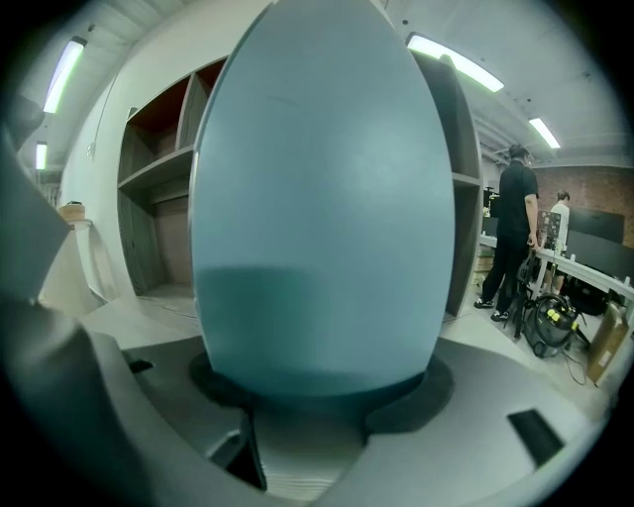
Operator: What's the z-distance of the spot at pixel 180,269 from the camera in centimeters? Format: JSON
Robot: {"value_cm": 38.4}
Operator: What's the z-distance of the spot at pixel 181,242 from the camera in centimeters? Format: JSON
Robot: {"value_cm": 36.1}
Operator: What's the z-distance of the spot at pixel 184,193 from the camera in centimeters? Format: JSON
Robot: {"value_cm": 32.1}
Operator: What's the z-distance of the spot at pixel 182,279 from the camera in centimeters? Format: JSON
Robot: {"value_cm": 39.2}
